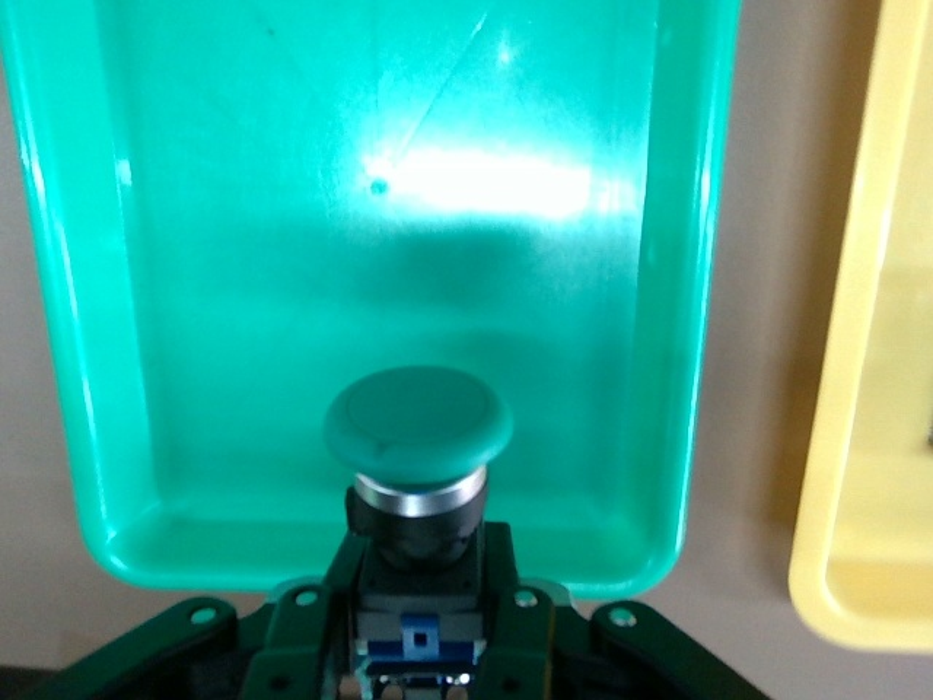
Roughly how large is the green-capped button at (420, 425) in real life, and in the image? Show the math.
True size: about 3.9 cm
Opposite edges: (325, 425), (510, 425)
Size in pixels = 510 - 325 = 185 px
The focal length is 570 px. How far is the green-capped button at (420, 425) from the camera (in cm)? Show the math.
Distance = focal length * true size / size in pixels = 570 * 3.9 / 185 = 12.0 cm
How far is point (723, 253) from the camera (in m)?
0.23
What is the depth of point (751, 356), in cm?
23.6
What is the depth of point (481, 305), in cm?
23.4
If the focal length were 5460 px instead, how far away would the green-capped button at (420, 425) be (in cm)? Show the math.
Distance = focal length * true size / size in pixels = 5460 * 3.9 / 185 = 115.1 cm
